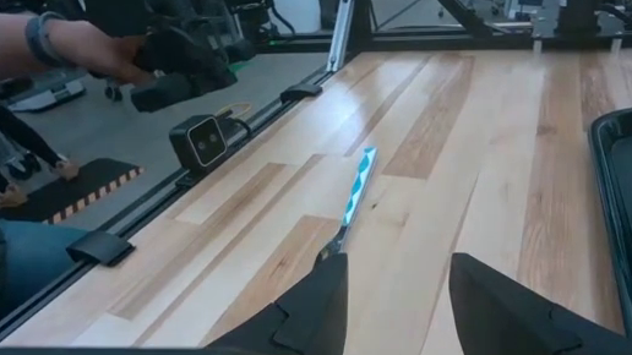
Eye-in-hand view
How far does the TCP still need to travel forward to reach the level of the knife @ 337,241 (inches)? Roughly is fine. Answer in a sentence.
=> For the fingertips to be even with the knife @ 337,241, the arm must advance 7 in.
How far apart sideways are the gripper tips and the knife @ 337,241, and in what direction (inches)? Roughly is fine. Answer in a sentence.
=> In the left-right direction, the knife @ 337,241 is displaced from the claw by 1 in to the left.
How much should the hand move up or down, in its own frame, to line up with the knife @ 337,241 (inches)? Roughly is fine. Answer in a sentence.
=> The gripper's vertical error to the knife @ 337,241, expressed in its own frame, is 3 in down.
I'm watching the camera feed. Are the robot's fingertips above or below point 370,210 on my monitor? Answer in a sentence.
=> The robot's fingertips appear below point 370,210 in the picture.
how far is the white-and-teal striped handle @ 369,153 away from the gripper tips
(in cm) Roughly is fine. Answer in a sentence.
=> The separation between the fingertips and the white-and-teal striped handle @ 369,153 measures 30 cm.
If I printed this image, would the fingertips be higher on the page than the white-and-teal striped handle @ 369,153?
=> No.
